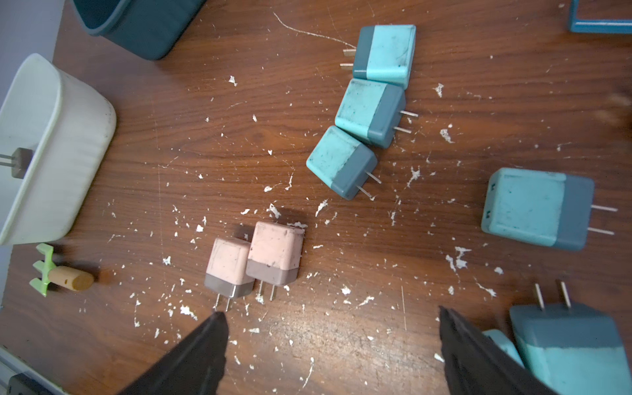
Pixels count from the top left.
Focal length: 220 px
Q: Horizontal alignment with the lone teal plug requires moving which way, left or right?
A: right
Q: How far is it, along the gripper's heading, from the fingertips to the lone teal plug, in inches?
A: roughly 2.2 inches
